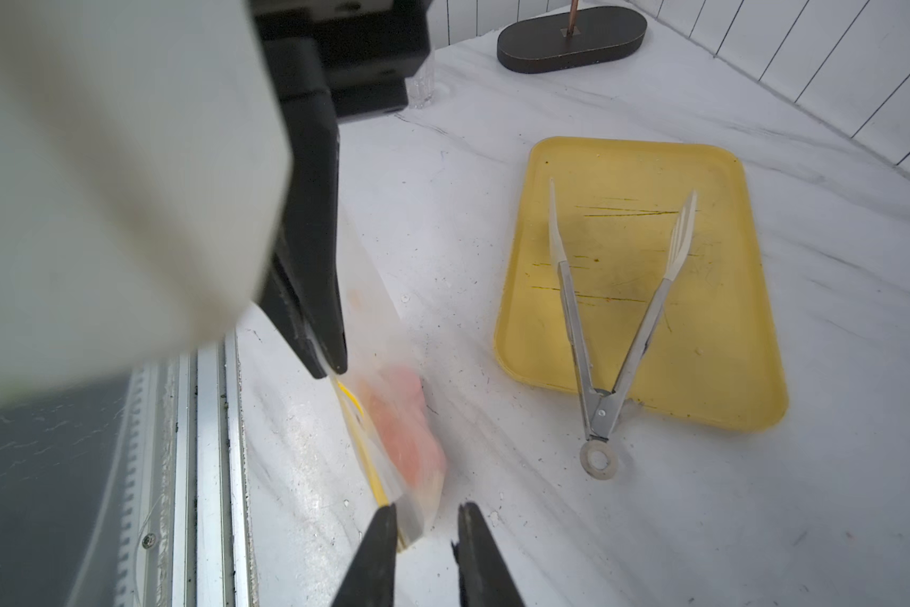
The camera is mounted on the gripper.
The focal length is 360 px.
fingertips to the yellow tray at <711, 375> (cm):
30.5
